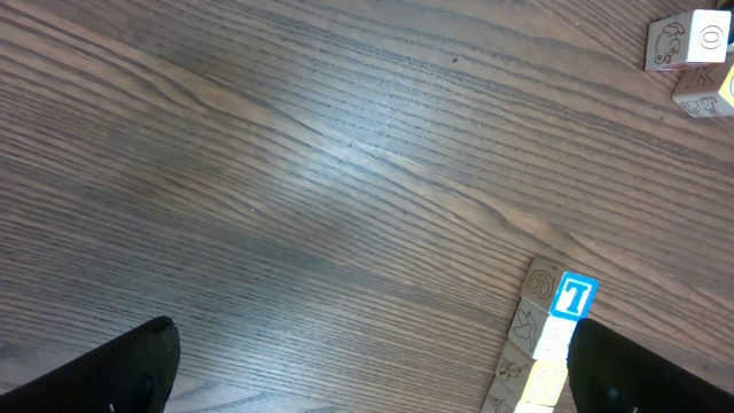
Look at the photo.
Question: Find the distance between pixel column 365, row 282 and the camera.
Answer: 23.1 cm

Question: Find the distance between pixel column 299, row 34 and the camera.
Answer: 19.8 cm

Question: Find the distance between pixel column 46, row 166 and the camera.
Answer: 18.0 cm

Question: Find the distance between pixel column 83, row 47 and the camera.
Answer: 17.5 cm

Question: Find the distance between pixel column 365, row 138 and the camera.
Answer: 21.6 cm

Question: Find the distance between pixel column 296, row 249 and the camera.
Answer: 21.8 cm

